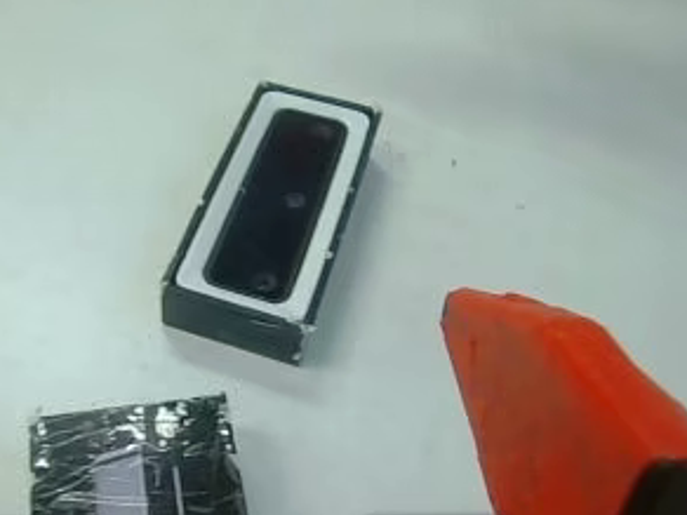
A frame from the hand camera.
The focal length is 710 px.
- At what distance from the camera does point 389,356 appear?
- Close to 23.9 centimeters.
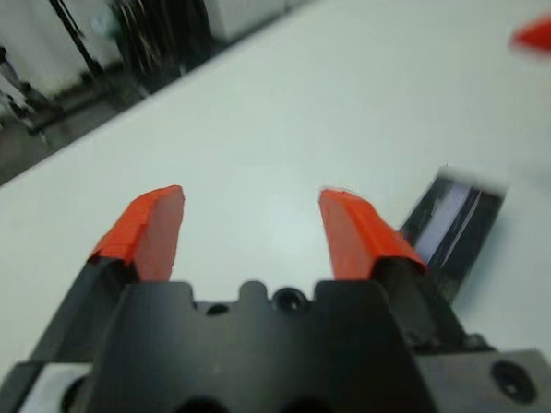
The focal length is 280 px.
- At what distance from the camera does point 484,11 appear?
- Close to 54.0 centimeters.
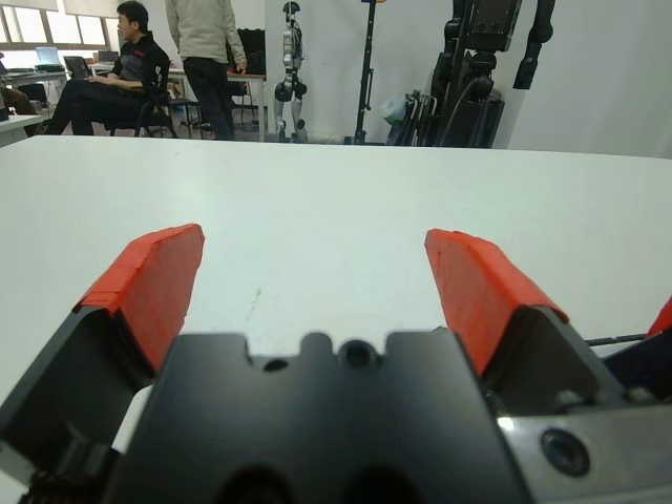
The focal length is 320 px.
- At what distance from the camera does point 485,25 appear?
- Close to 144.9 centimeters.
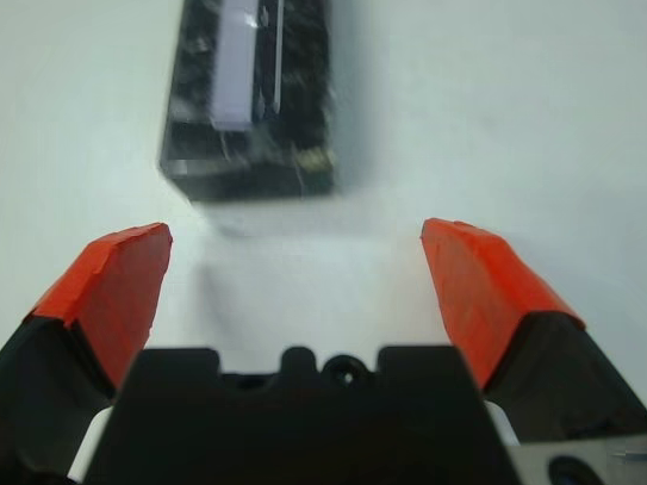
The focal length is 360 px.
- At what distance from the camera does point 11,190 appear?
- Close to 14.2 centimeters.
